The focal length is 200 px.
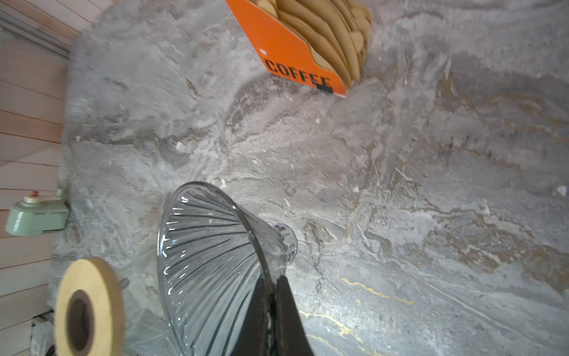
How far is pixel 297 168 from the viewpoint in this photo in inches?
9.60

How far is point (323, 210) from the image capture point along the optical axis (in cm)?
22.6

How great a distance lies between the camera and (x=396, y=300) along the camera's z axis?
18.9 cm

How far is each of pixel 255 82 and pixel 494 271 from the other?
308mm

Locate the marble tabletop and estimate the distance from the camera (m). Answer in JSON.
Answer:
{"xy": [400, 185], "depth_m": 0.195}

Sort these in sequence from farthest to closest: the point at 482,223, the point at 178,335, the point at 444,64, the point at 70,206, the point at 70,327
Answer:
1. the point at 70,206
2. the point at 70,327
3. the point at 444,64
4. the point at 482,223
5. the point at 178,335

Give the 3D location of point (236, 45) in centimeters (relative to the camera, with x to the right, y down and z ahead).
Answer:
(-5.3, -18.6, 30.4)

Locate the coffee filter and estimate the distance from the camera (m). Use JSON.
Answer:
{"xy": [332, 34], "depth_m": 0.177}

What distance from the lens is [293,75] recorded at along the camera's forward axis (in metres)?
0.24

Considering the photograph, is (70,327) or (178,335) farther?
(70,327)

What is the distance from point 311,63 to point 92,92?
1.958 ft

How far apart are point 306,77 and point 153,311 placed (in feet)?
1.35

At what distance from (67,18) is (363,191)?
836 millimetres

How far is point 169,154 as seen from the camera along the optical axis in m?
0.35

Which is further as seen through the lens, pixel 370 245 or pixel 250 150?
pixel 250 150

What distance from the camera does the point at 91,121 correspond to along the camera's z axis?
495 millimetres

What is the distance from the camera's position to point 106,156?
446 mm

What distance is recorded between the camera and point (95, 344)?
0.627 ft

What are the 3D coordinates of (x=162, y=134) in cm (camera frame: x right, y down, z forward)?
(-20.0, -7.0, 36.5)
